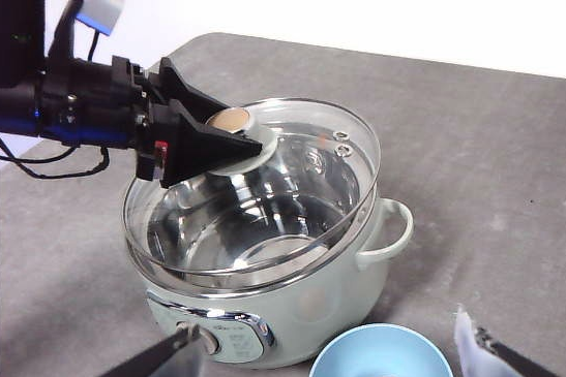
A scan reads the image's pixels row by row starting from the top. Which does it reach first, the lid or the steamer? the lid
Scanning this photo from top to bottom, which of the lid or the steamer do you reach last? the steamer
